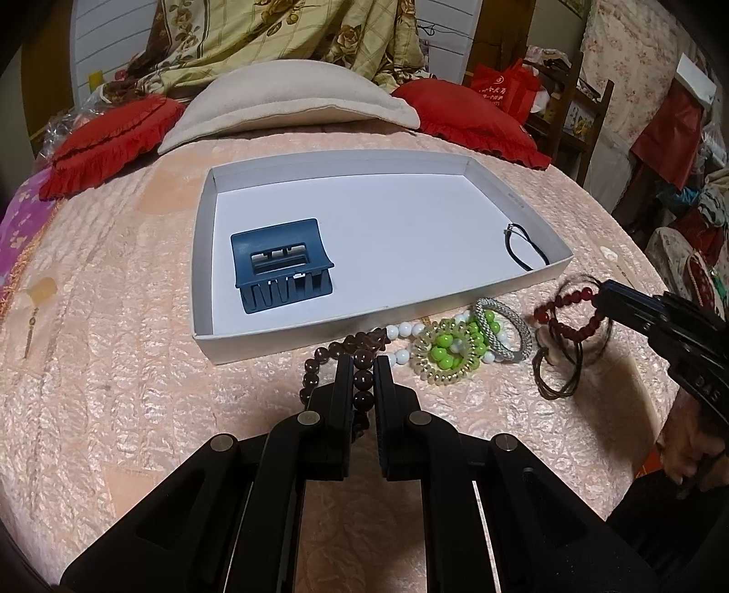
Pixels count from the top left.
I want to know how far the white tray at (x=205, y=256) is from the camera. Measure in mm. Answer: 186 millimeters
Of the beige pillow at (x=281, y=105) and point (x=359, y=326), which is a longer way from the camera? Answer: The beige pillow at (x=281, y=105)
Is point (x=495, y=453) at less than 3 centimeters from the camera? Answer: No
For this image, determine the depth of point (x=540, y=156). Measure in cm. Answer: 48.4 centimeters
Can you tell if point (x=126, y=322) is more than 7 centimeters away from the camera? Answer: Yes
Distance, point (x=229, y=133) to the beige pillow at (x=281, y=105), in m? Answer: 0.097 meters
